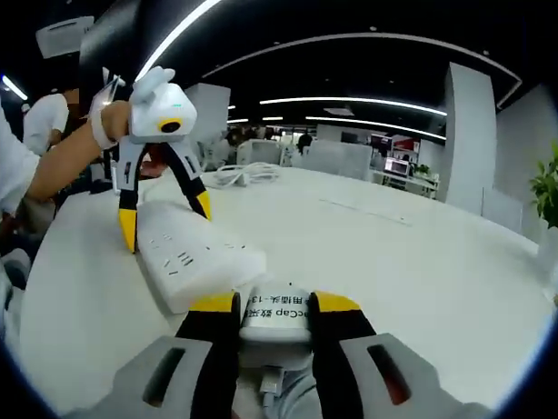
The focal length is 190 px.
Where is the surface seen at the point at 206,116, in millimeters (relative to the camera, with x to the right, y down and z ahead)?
(-1761, -2291, 4105)

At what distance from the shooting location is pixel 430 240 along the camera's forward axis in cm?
25.9

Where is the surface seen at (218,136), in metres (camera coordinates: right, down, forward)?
(-1.489, -1.811, 4.371)

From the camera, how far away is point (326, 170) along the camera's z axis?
1.223 metres

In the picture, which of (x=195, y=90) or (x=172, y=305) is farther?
(x=195, y=90)

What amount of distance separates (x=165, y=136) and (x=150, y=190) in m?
0.313

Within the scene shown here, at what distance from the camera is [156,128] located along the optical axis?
0.516 ft

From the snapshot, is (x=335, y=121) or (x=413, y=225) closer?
(x=413, y=225)

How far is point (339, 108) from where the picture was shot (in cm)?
443.8

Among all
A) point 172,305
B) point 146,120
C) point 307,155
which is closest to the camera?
point 172,305

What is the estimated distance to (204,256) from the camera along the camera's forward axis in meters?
0.134

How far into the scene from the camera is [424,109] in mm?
3038

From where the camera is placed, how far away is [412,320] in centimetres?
10.8

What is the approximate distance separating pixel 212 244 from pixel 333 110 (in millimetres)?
5307

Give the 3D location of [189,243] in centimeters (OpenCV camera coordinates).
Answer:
(-7.6, 2.8, 14.9)

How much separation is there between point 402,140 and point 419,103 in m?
1.231

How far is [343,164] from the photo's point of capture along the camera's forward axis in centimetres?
113.7

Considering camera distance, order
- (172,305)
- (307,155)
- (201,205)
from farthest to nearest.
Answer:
1. (307,155)
2. (201,205)
3. (172,305)

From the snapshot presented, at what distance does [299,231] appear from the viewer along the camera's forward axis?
26.8 cm

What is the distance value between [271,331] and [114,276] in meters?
0.157

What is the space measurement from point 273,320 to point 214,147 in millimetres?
3523

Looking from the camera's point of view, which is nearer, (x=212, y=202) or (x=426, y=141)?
(x=212, y=202)
